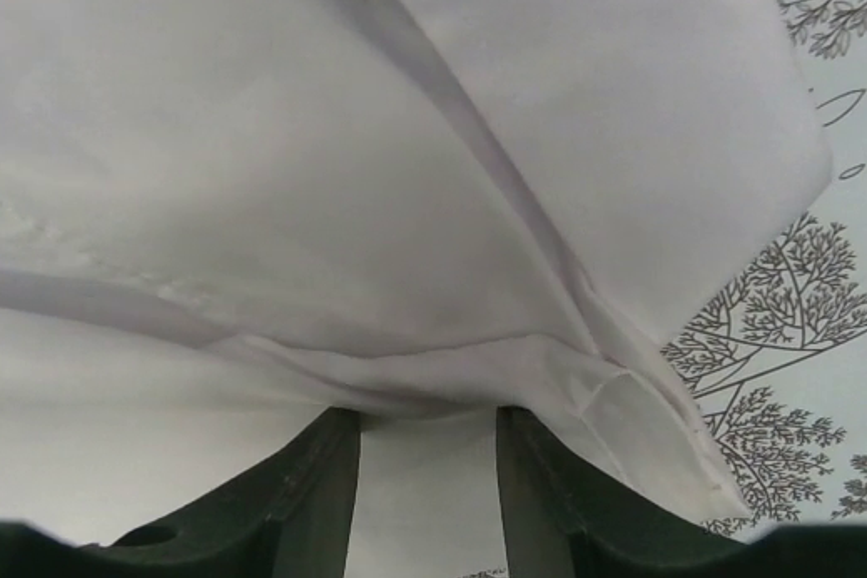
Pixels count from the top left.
Distance, please: fingertips to the white fabric located at (408, 169). Give it in cm. No need to be exact.
6

